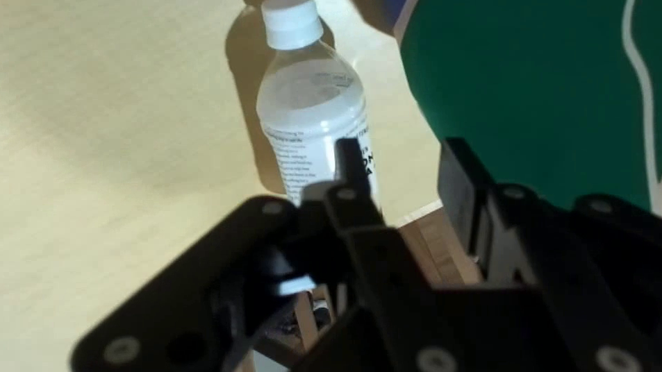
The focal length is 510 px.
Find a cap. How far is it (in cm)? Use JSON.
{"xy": [295, 30], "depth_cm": 27.4}
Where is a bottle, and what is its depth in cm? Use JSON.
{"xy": [310, 98], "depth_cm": 26.4}
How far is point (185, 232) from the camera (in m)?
0.436
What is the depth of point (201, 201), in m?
0.415
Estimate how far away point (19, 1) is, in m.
0.276
